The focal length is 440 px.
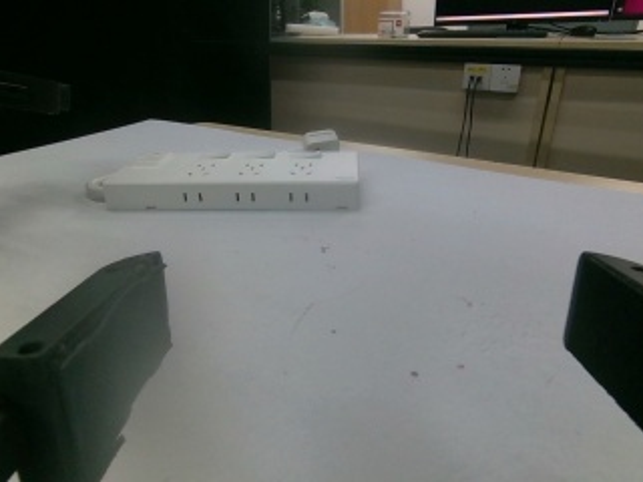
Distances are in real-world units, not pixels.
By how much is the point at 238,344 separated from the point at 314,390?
0.161 ft

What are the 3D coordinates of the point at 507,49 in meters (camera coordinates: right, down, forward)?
(0.574, -0.592, 1.334)

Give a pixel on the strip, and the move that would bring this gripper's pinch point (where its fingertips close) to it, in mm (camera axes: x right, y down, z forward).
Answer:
(232, 181), offset (-82, -56, 242)

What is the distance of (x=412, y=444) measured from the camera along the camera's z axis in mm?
161

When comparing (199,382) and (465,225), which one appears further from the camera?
(465,225)

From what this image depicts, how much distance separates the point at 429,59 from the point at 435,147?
300 mm

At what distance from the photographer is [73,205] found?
376mm

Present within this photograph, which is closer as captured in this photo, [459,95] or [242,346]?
[242,346]

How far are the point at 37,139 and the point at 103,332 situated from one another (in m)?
1.00

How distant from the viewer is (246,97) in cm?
136.6

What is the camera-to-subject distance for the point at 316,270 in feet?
0.90

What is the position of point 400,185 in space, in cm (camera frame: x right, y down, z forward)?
(7.3, -5.1, 40.2)

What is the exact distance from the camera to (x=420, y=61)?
1.49 metres

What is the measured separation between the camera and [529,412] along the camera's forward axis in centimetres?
17.2

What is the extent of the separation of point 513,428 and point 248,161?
310mm

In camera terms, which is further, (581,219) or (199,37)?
(199,37)

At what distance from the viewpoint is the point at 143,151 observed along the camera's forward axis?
0.53m

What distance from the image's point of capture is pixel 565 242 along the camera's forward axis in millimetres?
299
